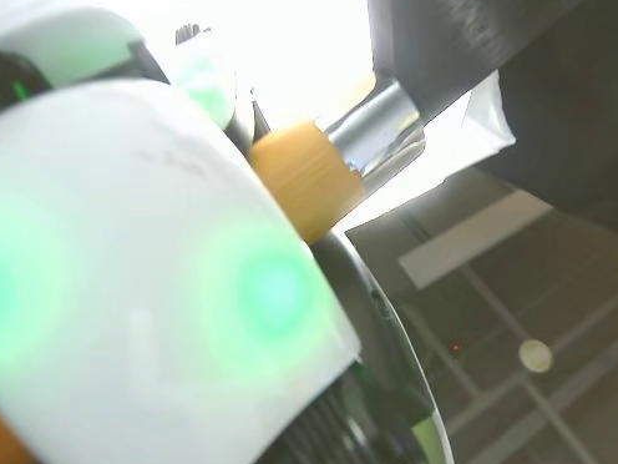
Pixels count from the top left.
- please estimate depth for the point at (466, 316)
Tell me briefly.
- From the lens, the point at (466, 316) is about 2.40 meters away.
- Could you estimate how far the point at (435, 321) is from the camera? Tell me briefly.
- The distance from the camera to the point at (435, 321) is 2.42 meters.
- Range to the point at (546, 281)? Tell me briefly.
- From where the picture was taken, the point at (546, 281) is about 2.50 meters away.
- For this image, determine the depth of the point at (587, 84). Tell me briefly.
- Measured from the camera, the point at (587, 84) is 0.74 meters away.
